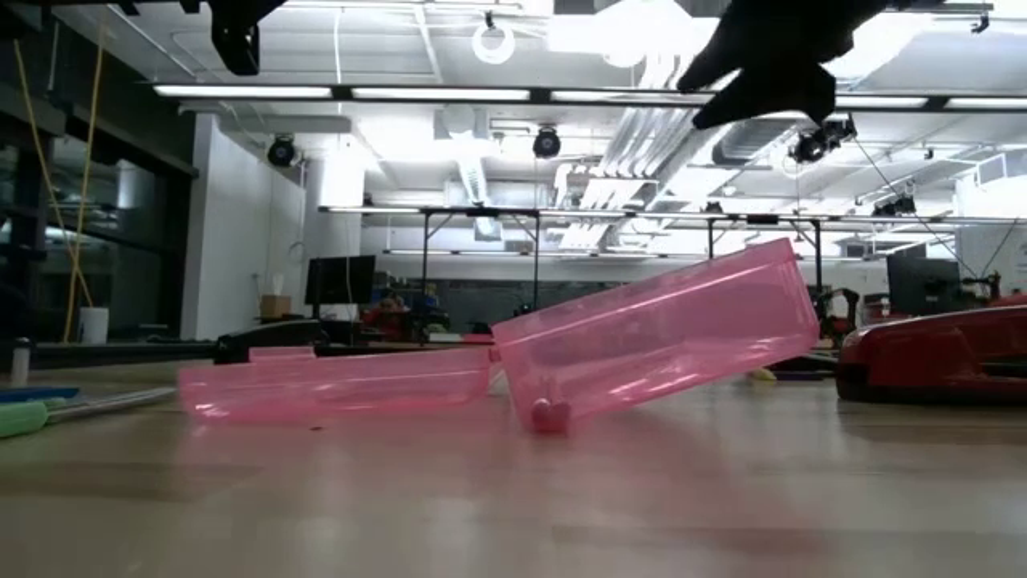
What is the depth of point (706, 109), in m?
0.392
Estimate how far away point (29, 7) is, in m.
0.367
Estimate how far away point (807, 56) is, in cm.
37.0
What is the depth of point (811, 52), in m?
0.361
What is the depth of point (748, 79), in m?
0.386
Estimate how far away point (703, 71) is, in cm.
34.6
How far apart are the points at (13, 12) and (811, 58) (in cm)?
54.9
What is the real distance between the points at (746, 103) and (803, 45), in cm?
5.0
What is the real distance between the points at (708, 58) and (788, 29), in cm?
4.9
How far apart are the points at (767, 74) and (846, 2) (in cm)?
7.0
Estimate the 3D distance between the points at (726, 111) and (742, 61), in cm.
5.8
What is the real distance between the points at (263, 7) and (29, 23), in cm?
15.5
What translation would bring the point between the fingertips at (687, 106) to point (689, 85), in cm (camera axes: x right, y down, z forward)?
-0.7, -0.5, -2.5
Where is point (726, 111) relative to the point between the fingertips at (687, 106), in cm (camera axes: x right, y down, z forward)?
3.1, 0.1, 0.8
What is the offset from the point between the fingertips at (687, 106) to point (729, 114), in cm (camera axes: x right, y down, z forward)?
3.3, 0.4, 0.6
